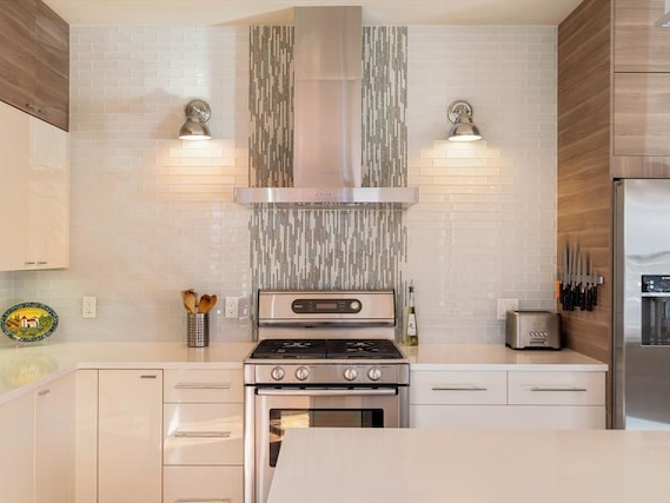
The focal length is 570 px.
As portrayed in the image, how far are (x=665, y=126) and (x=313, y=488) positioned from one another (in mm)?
2364

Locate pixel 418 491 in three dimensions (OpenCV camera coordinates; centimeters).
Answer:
(18, 52, 124)

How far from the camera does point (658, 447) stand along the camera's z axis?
5.06 feet

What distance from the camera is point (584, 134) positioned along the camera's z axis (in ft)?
9.60

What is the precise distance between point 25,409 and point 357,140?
6.47 feet

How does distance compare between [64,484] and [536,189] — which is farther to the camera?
[536,189]

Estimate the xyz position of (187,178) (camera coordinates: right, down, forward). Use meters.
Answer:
(-0.85, -0.42, 3.28)

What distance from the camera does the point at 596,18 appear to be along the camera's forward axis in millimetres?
2777

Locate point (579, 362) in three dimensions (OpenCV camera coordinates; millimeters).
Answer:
(1181, 534, 2762)

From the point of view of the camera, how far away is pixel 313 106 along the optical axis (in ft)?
9.90

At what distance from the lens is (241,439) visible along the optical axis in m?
2.70

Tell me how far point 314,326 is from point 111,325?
1.18 m

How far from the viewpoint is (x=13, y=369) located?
2.51 metres

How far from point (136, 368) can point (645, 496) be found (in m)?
2.19

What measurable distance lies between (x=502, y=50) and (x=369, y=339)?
6.04 ft

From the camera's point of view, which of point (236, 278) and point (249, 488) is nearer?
point (249, 488)

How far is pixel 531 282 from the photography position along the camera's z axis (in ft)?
10.8

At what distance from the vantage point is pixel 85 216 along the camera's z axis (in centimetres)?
327

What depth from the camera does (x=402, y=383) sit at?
2686 millimetres

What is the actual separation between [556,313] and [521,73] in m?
1.39

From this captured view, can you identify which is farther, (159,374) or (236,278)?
(236,278)
